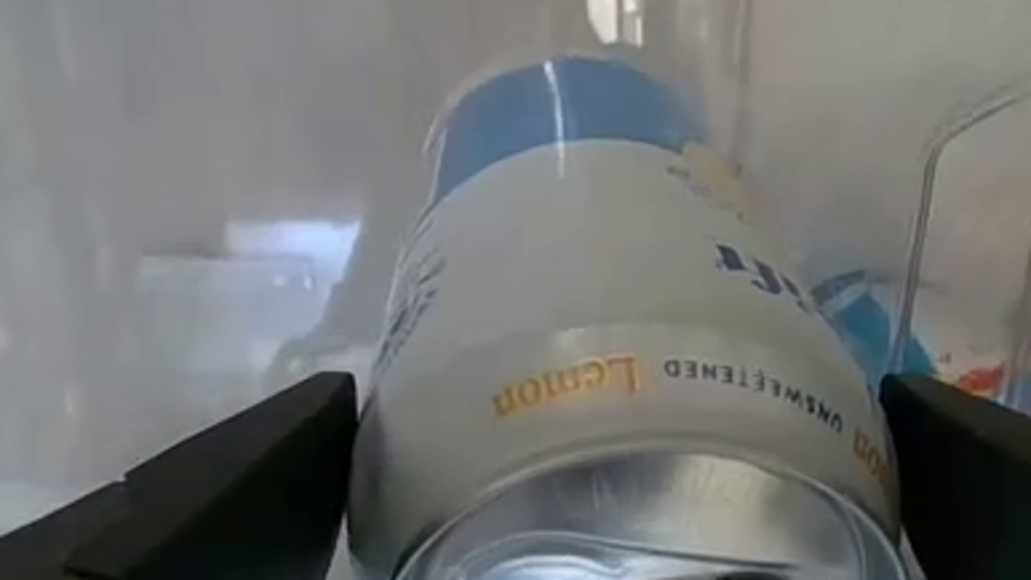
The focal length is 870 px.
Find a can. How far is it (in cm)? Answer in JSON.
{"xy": [626, 522], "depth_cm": 8.7}
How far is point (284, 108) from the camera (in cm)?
19.6
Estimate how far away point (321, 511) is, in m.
0.094
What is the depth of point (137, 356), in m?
0.210
